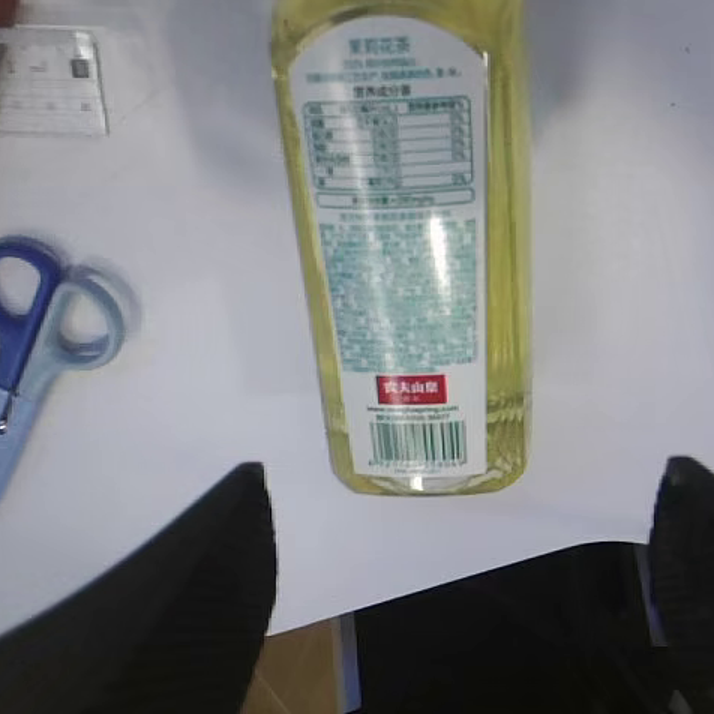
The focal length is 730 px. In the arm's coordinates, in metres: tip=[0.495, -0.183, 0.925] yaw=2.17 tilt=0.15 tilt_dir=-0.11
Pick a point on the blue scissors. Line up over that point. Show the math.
Blue scissors: pixel (30, 323)
Going straight down, the gripper lands at: (484, 281)
Error right in the picture ≈ -0.158 m
Error up in the picture ≈ -0.048 m
Picture right, in the arm's axes = (cos(yaw), sin(yaw)) = (cos(2.17), sin(2.17)) = (-0.564, 0.826)
Picture up, in the arm's axes = (-sin(yaw), cos(yaw)) = (-0.826, -0.564)
Move = error right * picture right + error up * picture up = -0.158 * (-0.564, 0.826) + (-0.048) * (-0.826, -0.564) = (0.129, -0.103) m
Target = tip + move = (0.495, -0.183) + (0.129, -0.103) = (0.624, -0.286) m
Distance to move = sqrt(0.129^2 + (-0.103)^2) = 0.165 m
Lined up to begin with (within 0.02 m)? 0.165 >= 0.02, so no
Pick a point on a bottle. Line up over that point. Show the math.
Bottle: pixel (402, 233)
Going straight down, the gripper lands at: (484, 281)
Error right in the picture ≈ -0.020 m
Error up in the picture ≈ 0.014 m
Picture right, in the arm's axes = (cos(yaw), sin(yaw)) = (cos(2.17), sin(2.17)) = (-0.564, 0.826)
Picture up, in the arm's axes = (-sin(yaw), cos(yaw)) = (-0.826, -0.564)
Move = error right * picture right + error up * picture up = -0.020 * (-0.564, 0.826) + 0.014 * (-0.826, -0.564) = (0.000, -0.024) m
Target = tip + move = (0.495, -0.183) + (0.000, -0.024) = (0.495, -0.207) m
Distance to move = sqrt(0.000^2 + (-0.024)^2) = 0.024 m
Lined up to begin with (within 0.02 m)? 0.024 >= 0.02, so no
